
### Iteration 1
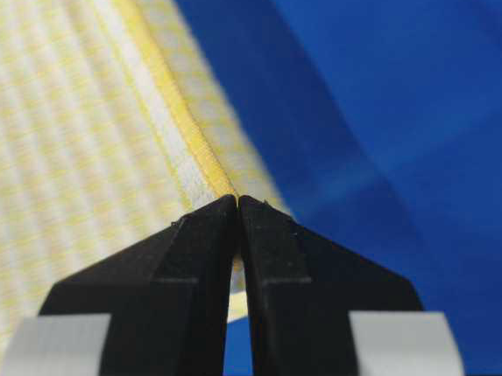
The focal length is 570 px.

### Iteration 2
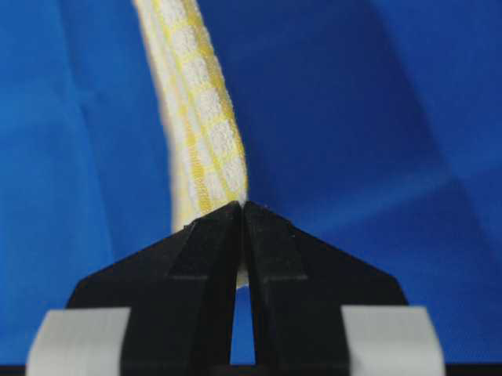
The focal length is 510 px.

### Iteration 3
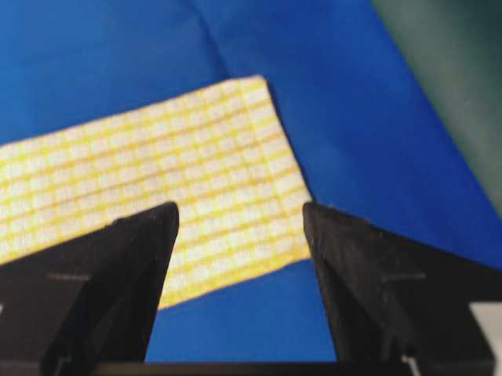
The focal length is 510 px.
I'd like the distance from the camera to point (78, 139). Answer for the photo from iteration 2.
Point (78, 139) lies at roughly 0.320 metres from the camera.
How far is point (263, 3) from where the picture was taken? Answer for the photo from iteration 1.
The distance between the lens and point (263, 3) is 0.283 metres.
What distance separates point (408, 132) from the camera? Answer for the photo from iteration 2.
The photo places point (408, 132) at a depth of 0.284 metres.
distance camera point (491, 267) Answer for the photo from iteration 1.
Point (491, 267) sits 0.229 metres from the camera.
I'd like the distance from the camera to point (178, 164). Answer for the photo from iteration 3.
The depth at point (178, 164) is 0.337 metres.
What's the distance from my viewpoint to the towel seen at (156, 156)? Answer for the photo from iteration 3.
The depth of the towel seen at (156, 156) is 0.339 metres.
